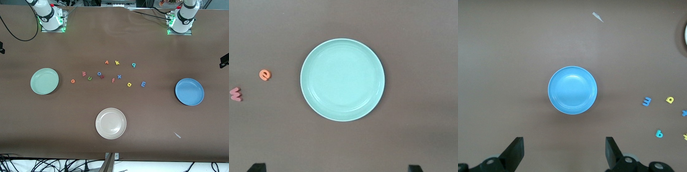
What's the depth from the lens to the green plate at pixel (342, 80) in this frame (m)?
around 0.586 m

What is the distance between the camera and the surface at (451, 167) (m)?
around 0.614 m

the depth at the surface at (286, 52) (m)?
around 0.588 m

